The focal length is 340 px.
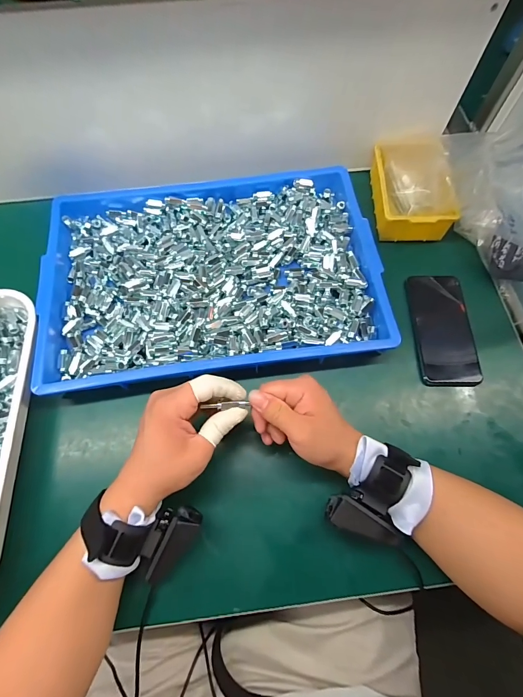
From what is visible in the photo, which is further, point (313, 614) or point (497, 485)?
point (313, 614)

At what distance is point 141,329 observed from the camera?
42.1 centimetres

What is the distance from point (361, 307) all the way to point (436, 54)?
33.2cm

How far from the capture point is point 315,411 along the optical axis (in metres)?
0.323

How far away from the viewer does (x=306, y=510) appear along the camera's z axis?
0.363 metres

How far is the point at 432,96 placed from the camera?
0.460 meters

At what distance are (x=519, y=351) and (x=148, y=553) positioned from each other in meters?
0.492

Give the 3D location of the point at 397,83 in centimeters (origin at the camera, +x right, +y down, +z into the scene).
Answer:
(18.3, -35.8, 45.5)

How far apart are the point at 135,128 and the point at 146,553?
0.618m

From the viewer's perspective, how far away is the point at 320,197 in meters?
0.504

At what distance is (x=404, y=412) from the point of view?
0.405m

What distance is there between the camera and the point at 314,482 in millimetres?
369

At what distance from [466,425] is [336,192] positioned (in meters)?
0.372

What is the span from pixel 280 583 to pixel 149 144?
26.56 inches

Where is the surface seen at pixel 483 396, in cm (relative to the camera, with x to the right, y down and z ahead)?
(27.3, 6.0, 41.4)

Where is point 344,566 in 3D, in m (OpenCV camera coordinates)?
(0.086, 0.225, 0.347)

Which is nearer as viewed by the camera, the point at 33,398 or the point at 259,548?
the point at 259,548

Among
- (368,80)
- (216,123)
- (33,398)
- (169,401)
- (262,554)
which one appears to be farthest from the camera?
(216,123)

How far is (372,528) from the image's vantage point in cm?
32.2

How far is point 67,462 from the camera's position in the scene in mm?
388

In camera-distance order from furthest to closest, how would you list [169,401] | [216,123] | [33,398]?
[216,123], [33,398], [169,401]

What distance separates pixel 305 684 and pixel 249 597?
7.42 inches

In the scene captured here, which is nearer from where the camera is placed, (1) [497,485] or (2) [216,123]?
(1) [497,485]
